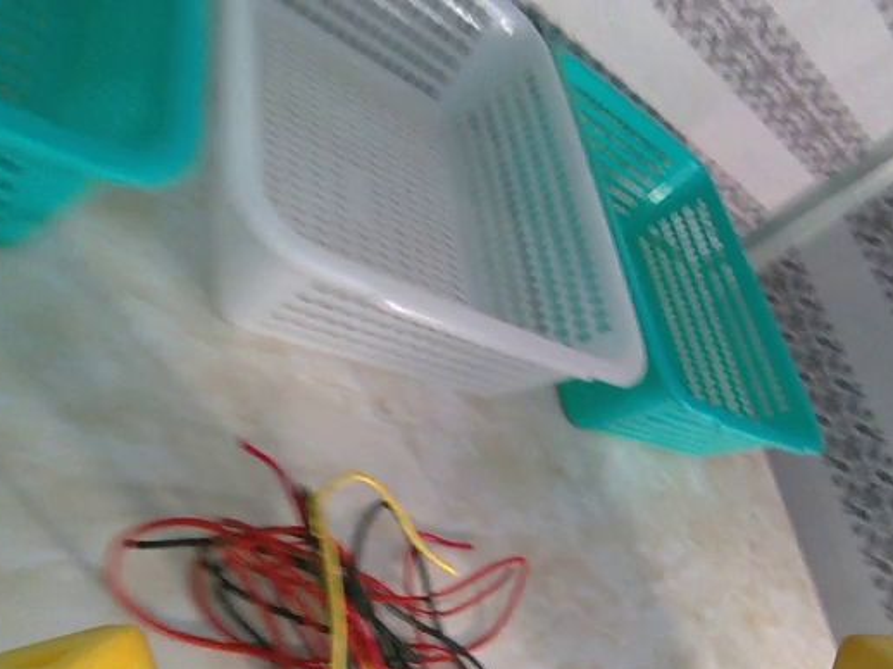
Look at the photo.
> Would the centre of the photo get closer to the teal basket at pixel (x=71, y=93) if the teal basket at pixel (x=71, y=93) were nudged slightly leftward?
no
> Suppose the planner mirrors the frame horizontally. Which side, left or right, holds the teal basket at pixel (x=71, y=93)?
right
